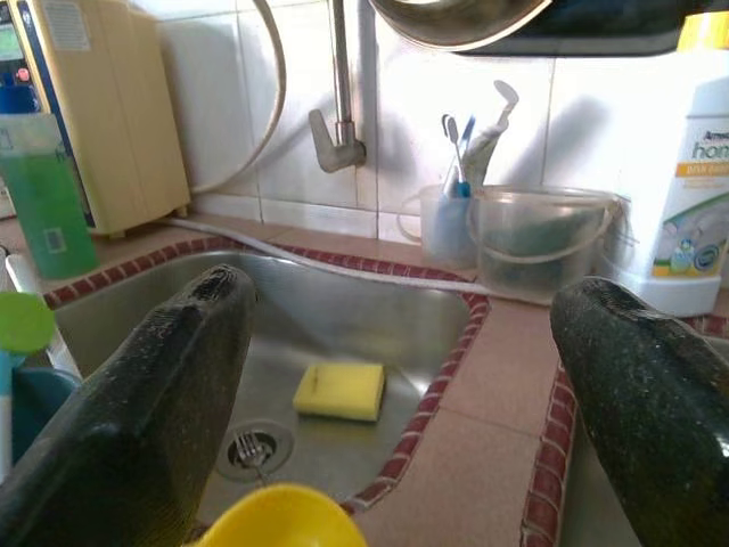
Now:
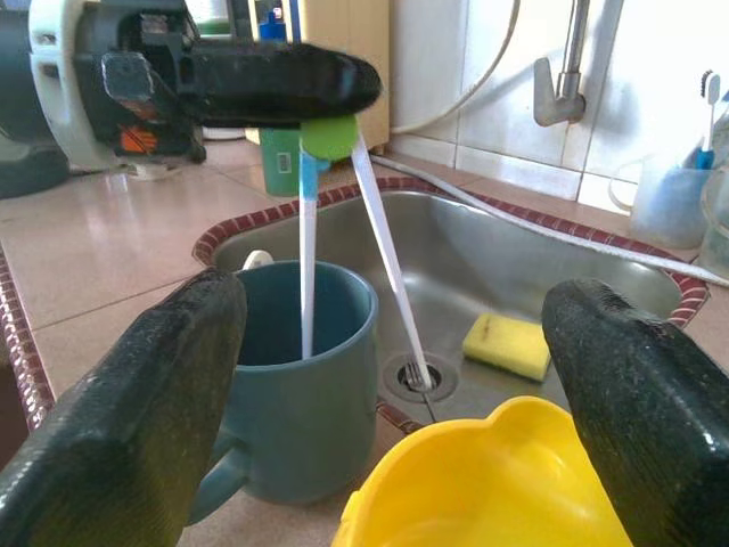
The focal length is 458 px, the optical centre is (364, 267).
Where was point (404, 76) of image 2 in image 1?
[195, 135]
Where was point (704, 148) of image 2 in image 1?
[460, 180]
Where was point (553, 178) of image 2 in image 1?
[353, 220]
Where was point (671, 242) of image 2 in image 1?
[457, 264]
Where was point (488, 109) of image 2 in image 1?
[283, 161]
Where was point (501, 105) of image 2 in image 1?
[294, 155]
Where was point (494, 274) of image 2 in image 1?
[315, 321]
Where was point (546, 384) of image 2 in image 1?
[380, 423]
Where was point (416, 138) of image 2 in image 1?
[218, 196]
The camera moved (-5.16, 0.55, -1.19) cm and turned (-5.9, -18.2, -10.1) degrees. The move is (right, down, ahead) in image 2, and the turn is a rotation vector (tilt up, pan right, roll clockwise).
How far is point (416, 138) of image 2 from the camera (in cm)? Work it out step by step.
Match in image 1: (218, 196)
Lens distortion: small
With the camera's turn undone = (218, 196) rotated by (5.9, 18.2, 10.1) degrees = (384, 139)
Disparity in x = 384 - 416 = -32 px
Pixels from centre = 384 - 364 = 20 px
Depth = (focal length * move right - pixels from centre * move ahead) / disparity = (458 * (-5.16) - 20 * (-1.19)) / (-32) = (-2363.28 - (-23.8)) / (-32) = -2339.48 / (-32) = 73.1 cm
